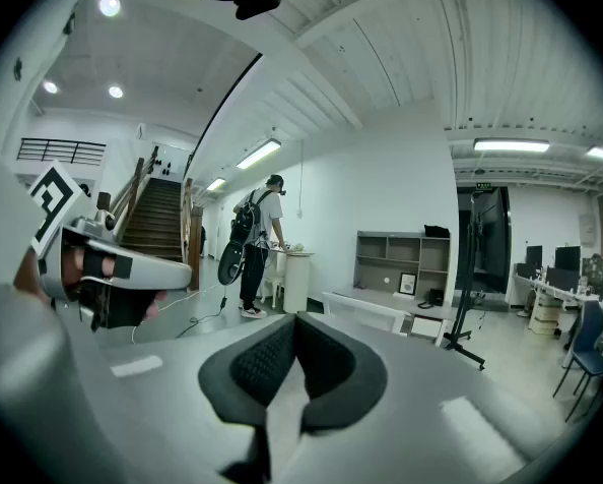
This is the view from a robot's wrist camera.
(1) Compute the norm of the vector from point (423, 134) to the chair @ (379, 312).
Solution: about 1.78 m
